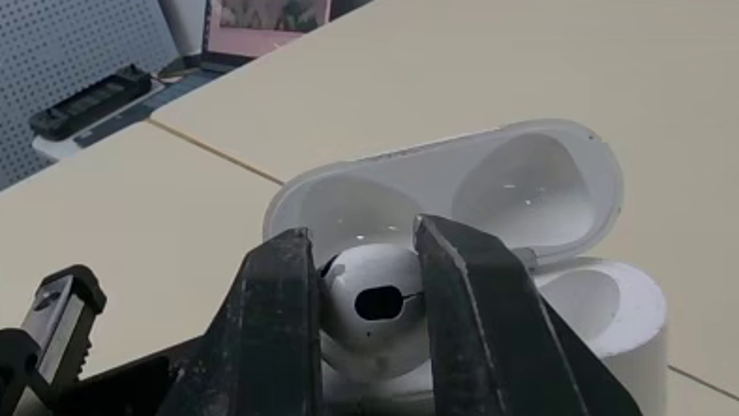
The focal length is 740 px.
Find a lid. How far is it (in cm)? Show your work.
Location: (537, 182)
Endpoints: (278, 193), (621, 193)
Apparent size = 621 - 278 = 343 px
Actual size ≈ 5.3 cm
Distance from the camera = focal length * actual size / apparent size = 740 * 5.3 / 343 = 11.4 cm
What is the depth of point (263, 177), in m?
0.512
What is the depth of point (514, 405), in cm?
6.3
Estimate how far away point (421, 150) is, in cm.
11.7
